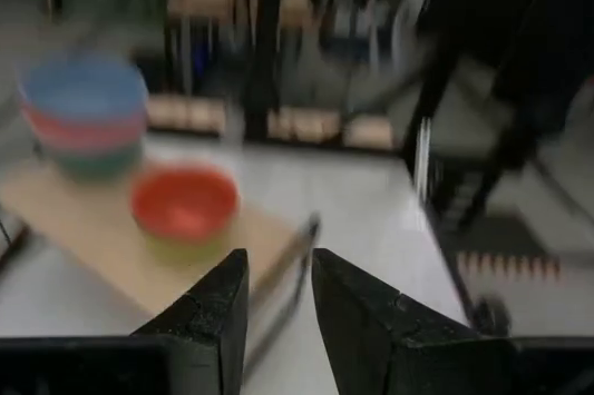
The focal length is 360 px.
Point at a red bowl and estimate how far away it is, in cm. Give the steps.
Location: (183, 200)
Endpoints: (130, 204), (236, 204)
Size in the image = 236 − 130 = 106 px
Real size ≈ 11.4 cm
Distance from the camera = focal length × real size ÷ size in the image = 360 × 11.4 ÷ 106 = 38.7 cm
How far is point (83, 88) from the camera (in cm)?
48.5
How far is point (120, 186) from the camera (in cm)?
50.0
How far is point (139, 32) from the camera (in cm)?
346.5
